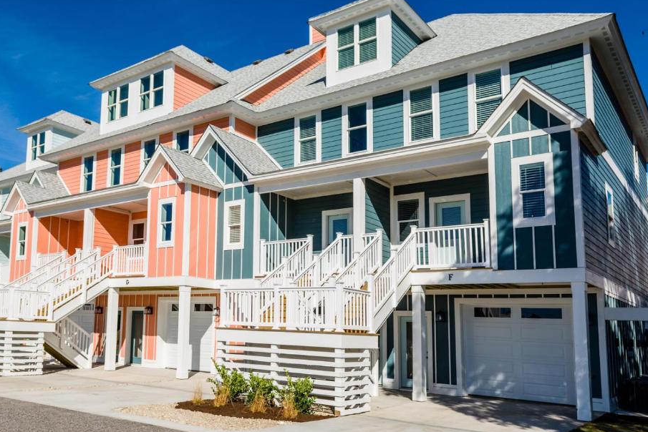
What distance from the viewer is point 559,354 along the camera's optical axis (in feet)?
49.7

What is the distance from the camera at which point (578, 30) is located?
1468cm

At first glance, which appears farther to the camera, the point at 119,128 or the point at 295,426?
the point at 119,128

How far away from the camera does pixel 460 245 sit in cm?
1436

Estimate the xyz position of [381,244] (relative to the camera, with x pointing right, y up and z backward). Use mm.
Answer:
(1615, -809, -16567)

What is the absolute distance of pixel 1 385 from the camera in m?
15.5

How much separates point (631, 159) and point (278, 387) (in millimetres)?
15568

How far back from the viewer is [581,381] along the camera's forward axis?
1239cm

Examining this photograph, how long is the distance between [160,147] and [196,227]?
305 centimetres

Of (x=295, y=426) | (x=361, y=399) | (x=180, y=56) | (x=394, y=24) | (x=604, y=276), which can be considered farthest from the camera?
(x=180, y=56)

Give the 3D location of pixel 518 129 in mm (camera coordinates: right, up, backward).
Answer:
(4597, 2037, -14058)

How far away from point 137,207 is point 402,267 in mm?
12712

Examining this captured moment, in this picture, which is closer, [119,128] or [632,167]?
[632,167]

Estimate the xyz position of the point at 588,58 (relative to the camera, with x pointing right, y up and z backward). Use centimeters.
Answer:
(655, 392, -1478)

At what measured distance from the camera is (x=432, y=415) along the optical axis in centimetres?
1257

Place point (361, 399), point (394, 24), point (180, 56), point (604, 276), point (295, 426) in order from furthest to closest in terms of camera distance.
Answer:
point (180, 56)
point (394, 24)
point (604, 276)
point (361, 399)
point (295, 426)

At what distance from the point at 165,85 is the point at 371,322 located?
15353mm

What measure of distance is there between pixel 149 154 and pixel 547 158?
15.7 m

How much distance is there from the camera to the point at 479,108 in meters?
16.5

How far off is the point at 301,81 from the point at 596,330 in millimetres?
13823

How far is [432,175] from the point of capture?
17.0m

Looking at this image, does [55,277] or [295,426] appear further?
[55,277]

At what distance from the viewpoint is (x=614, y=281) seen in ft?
53.8
